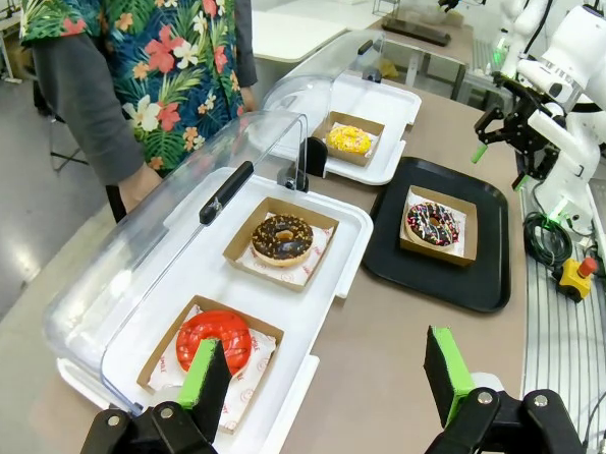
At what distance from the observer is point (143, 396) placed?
39.1 cm

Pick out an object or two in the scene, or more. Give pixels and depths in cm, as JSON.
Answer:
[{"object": "yellow donut", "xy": [348, 138], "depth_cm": 74.8}]

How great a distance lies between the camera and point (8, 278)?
4.609 ft

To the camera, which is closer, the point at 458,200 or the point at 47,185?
the point at 458,200

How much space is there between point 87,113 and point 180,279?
292 millimetres

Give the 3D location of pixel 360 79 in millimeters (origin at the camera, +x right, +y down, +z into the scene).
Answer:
(159, -413, 973)

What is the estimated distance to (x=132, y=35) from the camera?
1.578 feet

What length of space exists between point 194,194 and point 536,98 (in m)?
0.48

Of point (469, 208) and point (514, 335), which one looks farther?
point (469, 208)

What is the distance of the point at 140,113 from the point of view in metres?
0.57

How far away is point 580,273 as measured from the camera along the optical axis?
692 mm

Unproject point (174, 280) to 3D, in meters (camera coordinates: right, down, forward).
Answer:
(-0.188, 0.078, 0.516)

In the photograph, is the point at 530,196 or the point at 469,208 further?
the point at 530,196

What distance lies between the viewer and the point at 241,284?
0.52 m

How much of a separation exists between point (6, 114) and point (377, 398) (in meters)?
3.65

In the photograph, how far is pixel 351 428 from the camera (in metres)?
0.40

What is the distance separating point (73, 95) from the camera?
1.466 ft

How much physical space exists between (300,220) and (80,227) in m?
1.57
